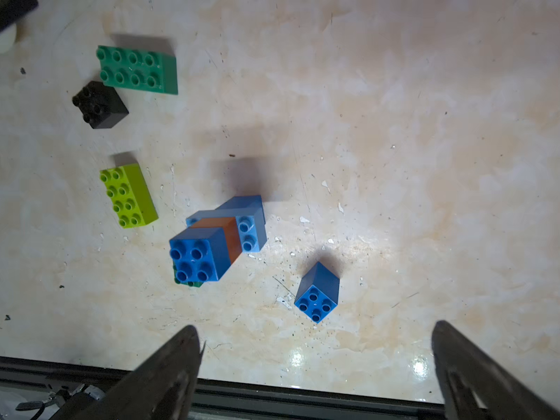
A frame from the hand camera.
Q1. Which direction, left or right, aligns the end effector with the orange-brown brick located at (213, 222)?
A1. left

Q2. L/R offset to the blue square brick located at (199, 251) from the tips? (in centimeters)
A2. left by 7.8 centimeters

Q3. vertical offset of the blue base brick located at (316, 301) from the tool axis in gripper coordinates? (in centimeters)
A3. down by 9.6 centimeters

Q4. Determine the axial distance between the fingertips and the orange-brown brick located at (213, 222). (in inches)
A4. 3.9 inches

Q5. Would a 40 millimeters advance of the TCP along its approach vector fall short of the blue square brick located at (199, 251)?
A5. yes

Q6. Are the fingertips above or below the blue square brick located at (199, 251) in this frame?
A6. below

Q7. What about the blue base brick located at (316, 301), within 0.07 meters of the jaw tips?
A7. no

